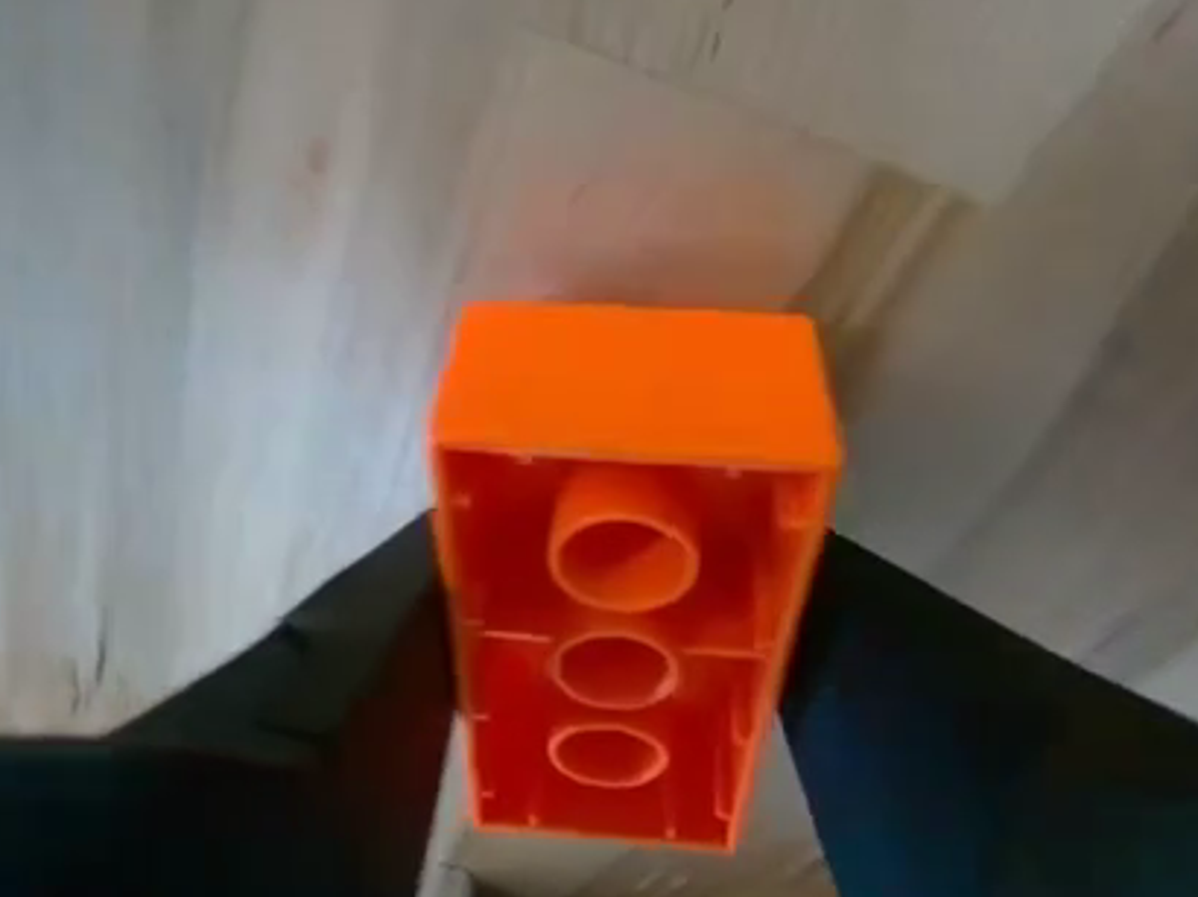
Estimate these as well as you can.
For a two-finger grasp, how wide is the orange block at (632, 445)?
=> 31 millimeters
